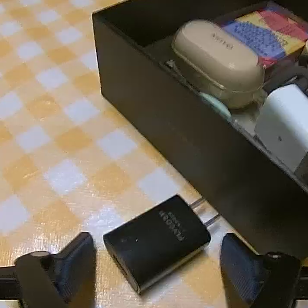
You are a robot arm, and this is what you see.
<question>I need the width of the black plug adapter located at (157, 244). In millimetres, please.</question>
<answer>30</answer>
